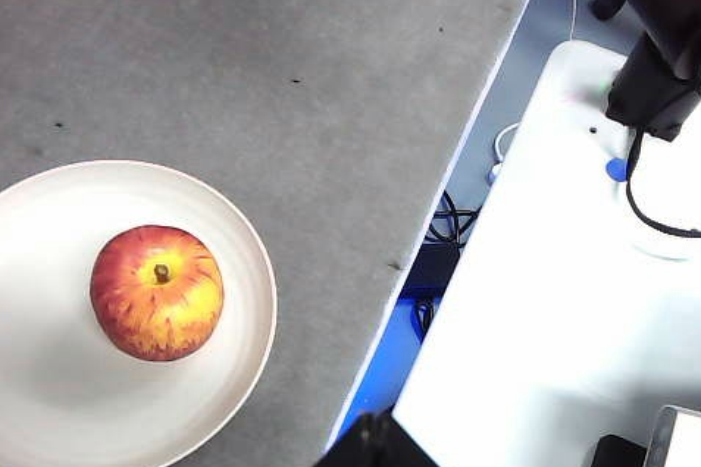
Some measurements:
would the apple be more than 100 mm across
No

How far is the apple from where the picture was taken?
Approx. 361 mm

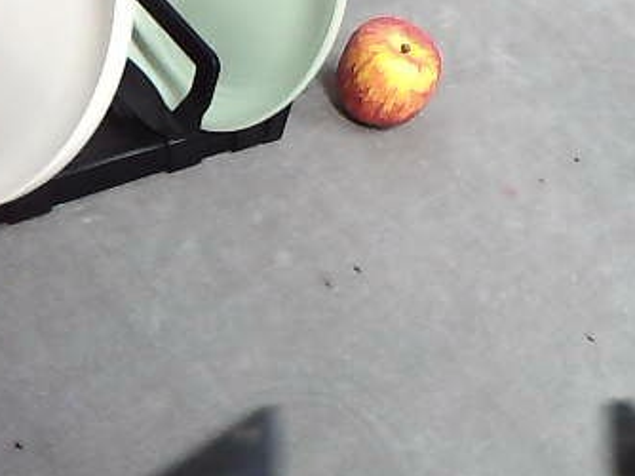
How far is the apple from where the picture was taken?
Approx. 594 mm

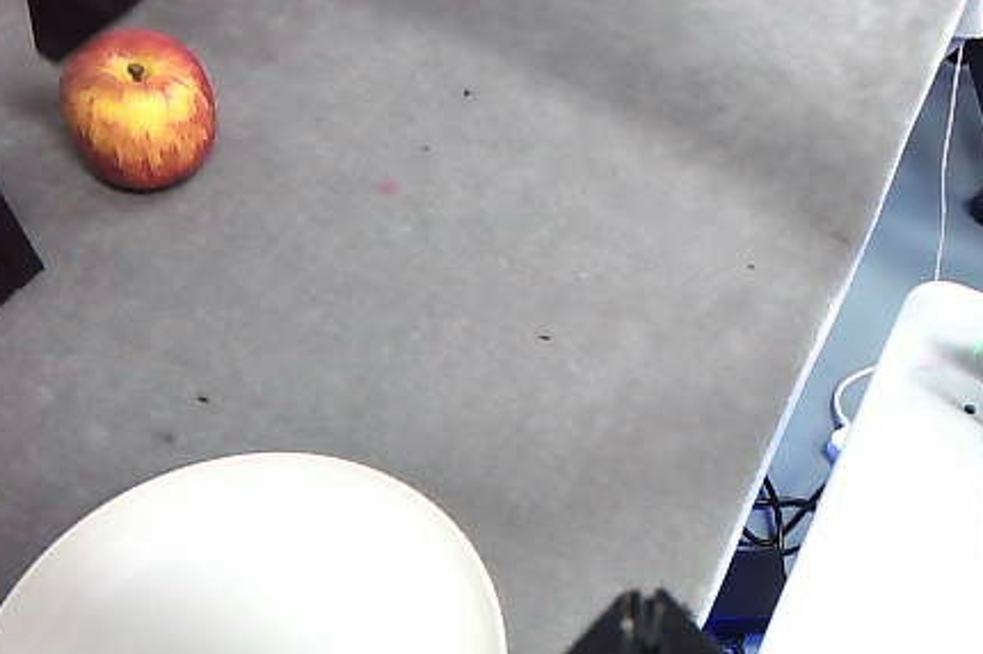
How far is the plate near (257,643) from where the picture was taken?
Approx. 430 mm

